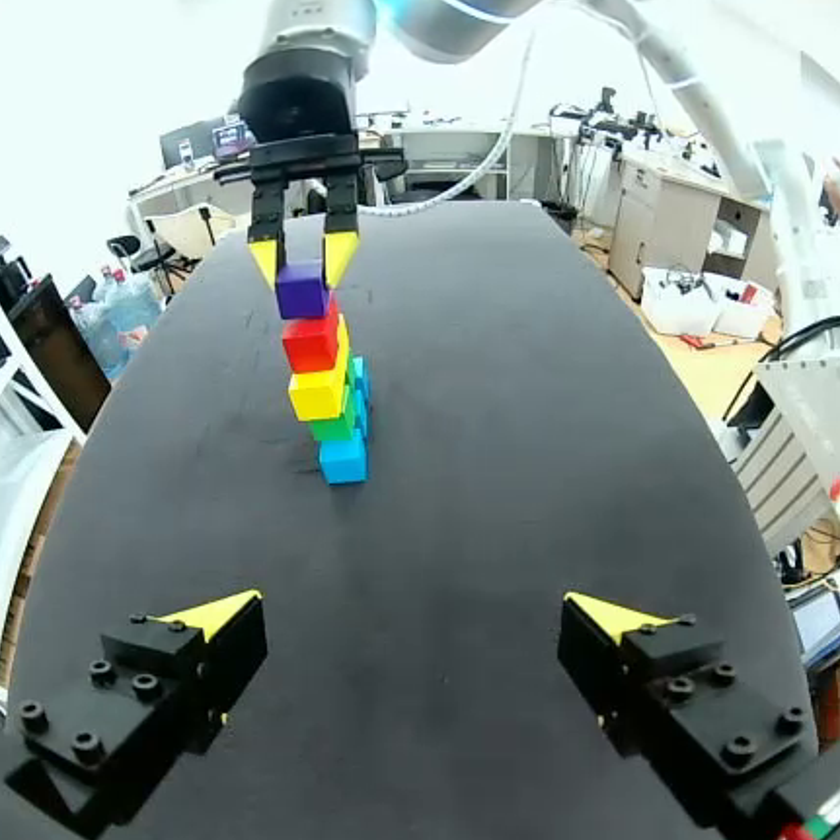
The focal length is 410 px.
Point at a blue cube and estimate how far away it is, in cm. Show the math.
Position in the image: (342, 458)
Endpoints: (320, 464), (366, 456)
Apparent size = sqrt((366 - 320)**2 + (464 - 456)**2) = 47 px
Actual size ~ 3.5 cm
Distance from the camera = focal length * actual size / apparent size = 410 * 3.5 / 47 = 30.5 cm
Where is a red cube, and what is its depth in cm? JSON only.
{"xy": [310, 342], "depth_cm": 25.4}
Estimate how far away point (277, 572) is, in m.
0.275
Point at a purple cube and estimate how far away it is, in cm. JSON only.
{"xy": [303, 295], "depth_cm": 24.5}
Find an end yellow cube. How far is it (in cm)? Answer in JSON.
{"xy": [316, 392], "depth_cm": 26.6}
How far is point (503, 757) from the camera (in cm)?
18.6
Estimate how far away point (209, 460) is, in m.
0.345
